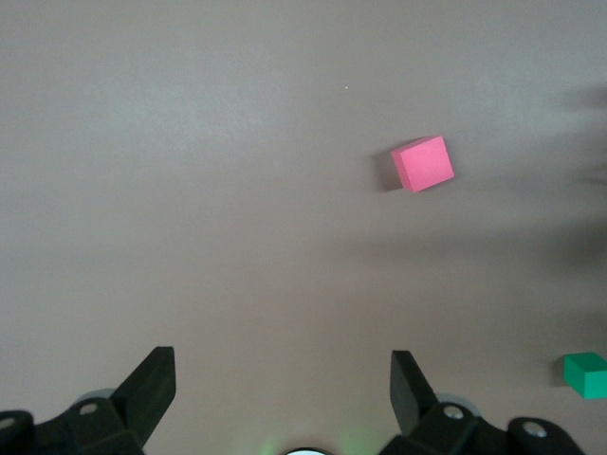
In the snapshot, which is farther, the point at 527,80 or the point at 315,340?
the point at 315,340

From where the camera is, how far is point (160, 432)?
67.7 cm

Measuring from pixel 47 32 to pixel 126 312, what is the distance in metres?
0.438

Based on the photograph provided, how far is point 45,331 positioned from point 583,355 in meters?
0.923

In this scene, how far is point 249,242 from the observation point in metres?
0.587

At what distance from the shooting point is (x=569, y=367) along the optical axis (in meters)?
0.613

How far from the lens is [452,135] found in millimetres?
542

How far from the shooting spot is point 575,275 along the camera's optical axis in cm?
58.8

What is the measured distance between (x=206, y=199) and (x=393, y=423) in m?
0.512

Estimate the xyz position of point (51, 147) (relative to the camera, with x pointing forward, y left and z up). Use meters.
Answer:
(0.559, 0.391, 0.129)

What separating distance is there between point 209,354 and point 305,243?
26.3 centimetres

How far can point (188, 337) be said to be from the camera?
2.065 feet

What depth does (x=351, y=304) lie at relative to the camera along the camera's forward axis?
60.8 centimetres

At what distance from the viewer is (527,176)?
55.4 cm

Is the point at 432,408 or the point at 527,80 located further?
the point at 527,80

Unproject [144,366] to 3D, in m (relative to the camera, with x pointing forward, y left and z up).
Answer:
(0.131, 0.058, -0.048)

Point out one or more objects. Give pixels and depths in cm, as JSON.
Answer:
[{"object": "green cube", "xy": [586, 373], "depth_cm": 57.7}, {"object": "red cube", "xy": [422, 164], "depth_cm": 49.4}]

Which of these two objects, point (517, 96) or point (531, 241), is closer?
point (517, 96)
